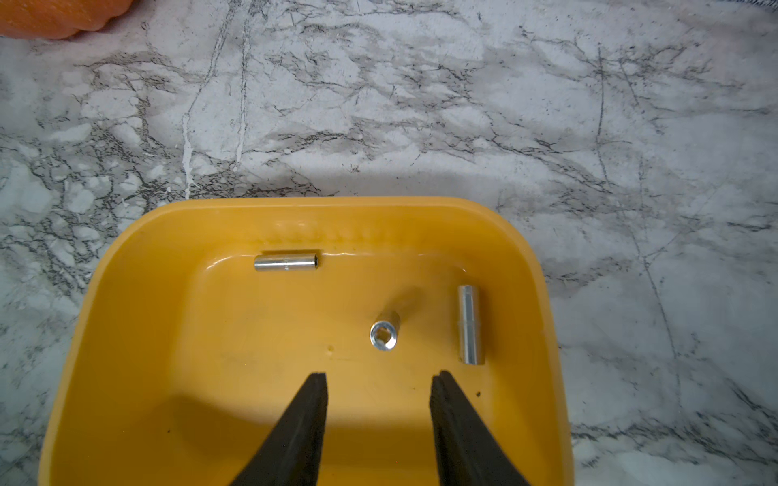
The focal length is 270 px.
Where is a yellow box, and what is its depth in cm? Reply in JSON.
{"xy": [126, 269], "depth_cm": 15.9}
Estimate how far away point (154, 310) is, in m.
0.178
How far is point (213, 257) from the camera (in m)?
0.205
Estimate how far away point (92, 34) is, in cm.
29.4
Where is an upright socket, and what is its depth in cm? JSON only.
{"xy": [387, 331], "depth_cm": 18.5}
